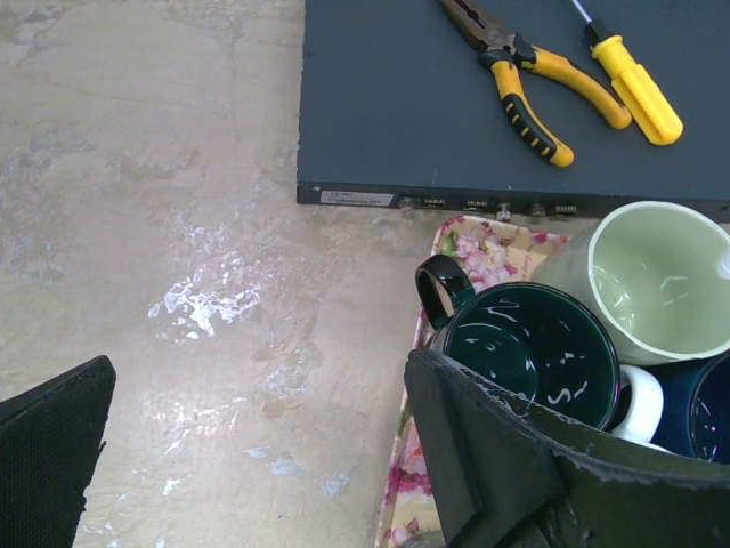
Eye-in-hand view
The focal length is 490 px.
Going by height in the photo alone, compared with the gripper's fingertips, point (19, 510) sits lower.
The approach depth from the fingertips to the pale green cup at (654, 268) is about 12.6cm.
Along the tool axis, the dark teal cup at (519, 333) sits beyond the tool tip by 9.9cm.
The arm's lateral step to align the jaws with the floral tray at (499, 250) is 15.6cm to the right.
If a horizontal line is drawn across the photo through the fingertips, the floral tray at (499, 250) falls above it.
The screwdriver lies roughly 32.3cm from the fingertips.
